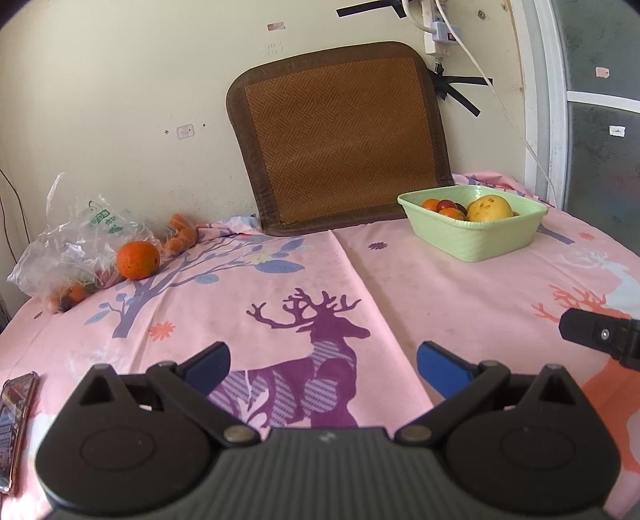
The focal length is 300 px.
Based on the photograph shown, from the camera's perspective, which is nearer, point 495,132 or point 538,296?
point 538,296

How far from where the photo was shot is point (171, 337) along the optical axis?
0.888 ft

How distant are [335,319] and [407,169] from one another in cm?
40.3

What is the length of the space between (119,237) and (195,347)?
1.134 ft

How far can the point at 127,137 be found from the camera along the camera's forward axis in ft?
1.487

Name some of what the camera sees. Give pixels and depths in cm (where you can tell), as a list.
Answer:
- brown woven mat (340, 135): 51.0 cm
- clear plastic bag (76, 244)
- loose orange (138, 260): 39.2 cm
- green basket (475, 242): 30.0 cm
- large yellow fruit (489, 208): 32.2 cm
- worktop (440, 296): 27.4 cm

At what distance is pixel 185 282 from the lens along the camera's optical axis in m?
0.376

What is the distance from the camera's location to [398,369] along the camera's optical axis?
0.204 metres

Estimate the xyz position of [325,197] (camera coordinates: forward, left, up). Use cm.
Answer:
(55.8, 0.3, 14.8)

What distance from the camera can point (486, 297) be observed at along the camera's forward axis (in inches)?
10.29

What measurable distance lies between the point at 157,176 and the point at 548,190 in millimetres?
878

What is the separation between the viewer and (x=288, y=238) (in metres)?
0.486

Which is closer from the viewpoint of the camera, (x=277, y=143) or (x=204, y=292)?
(x=204, y=292)

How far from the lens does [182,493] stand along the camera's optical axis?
0.126 ft

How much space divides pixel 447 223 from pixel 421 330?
0.446ft

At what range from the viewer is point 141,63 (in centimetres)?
38.7

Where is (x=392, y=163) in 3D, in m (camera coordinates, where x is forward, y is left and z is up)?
(0.540, -0.126, 0.215)

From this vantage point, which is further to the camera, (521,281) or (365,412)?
(521,281)
